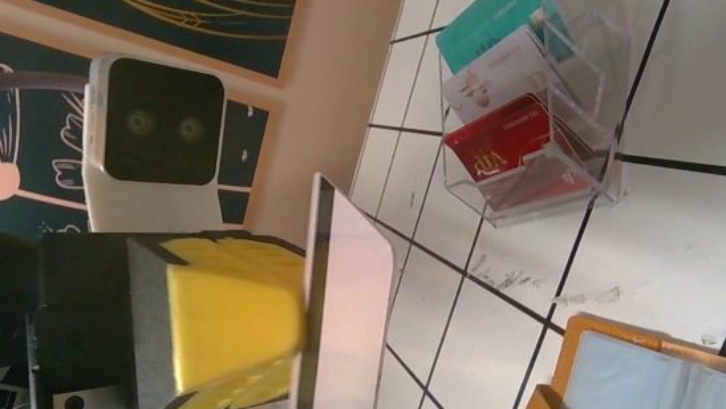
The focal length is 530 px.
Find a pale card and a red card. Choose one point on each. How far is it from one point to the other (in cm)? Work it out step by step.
Pale card: at (495, 72), depth ~ 30.5 cm
Red card: at (508, 145), depth ~ 30.4 cm
Offset across the image ~ 4.4 cm
Depth offset = 30.5 - 30.4 = 0.1 cm
Distance = sqrt(offset across the image**2 + depth offset**2) = sqrt(4.4**2 + 0.1**2) = 4.4 cm
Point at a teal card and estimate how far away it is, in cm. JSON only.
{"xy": [502, 19], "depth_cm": 30.0}
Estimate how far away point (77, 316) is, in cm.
17.0
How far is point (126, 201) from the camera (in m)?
0.186
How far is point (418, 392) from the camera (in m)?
0.429
